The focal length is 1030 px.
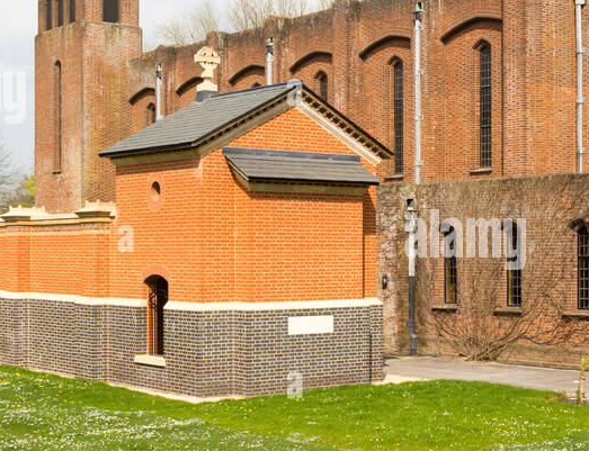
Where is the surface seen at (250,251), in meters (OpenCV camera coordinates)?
(-0.86, 0.53, 21.41)

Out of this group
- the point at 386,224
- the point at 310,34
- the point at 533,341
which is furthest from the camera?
the point at 310,34

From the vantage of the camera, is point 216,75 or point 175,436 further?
point 216,75

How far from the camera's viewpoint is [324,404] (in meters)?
20.0

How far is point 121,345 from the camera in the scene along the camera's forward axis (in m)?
24.4

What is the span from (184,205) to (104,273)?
3.80 metres

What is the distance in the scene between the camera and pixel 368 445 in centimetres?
1572

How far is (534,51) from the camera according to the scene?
3197 centimetres

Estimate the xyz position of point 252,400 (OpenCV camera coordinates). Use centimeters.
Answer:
(-81, 347, 2065)

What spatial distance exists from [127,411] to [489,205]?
12.3 m

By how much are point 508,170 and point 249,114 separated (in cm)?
1270

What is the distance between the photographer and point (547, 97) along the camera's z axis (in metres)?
32.3

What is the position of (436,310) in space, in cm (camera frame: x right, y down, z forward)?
(413, 250, 3005)

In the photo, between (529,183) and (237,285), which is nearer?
(237,285)

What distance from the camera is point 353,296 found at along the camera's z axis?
75.2ft

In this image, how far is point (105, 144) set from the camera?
53.1 meters

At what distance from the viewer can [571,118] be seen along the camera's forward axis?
32.8 m

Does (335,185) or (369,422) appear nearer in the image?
(369,422)

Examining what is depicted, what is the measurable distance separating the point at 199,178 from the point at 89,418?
529 cm

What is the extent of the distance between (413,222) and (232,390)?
11.0 meters

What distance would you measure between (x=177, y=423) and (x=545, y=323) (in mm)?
11749

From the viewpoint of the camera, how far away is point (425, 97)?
36.1 metres

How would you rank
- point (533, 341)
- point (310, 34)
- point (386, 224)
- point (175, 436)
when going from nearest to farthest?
point (175, 436)
point (533, 341)
point (386, 224)
point (310, 34)
